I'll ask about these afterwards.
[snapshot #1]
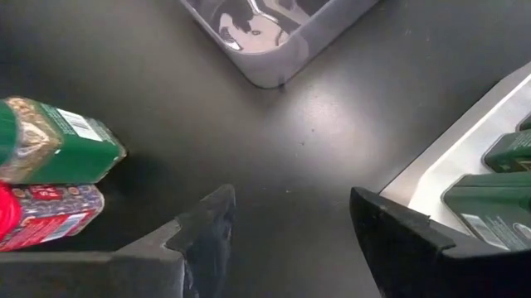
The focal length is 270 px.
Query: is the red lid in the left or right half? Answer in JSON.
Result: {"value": "left"}
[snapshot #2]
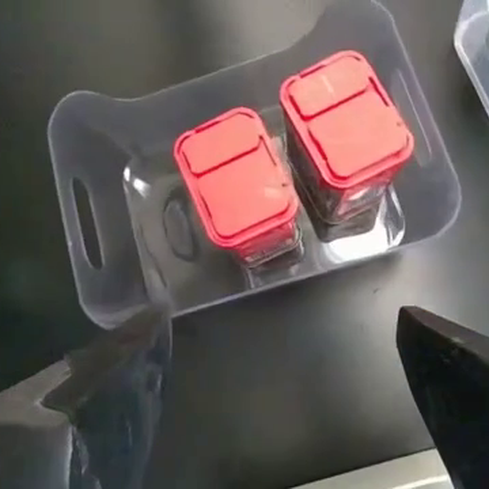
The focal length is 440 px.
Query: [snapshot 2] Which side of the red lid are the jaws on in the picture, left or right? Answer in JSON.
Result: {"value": "left"}
